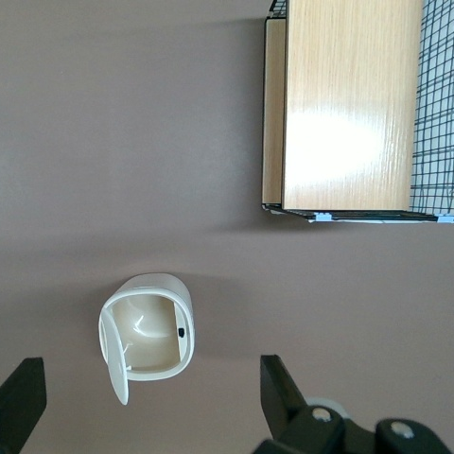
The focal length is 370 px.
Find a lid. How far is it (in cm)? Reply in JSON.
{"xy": [121, 388], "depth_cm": 44.1}
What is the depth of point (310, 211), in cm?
46.9
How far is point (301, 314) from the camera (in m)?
0.63
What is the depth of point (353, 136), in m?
0.45
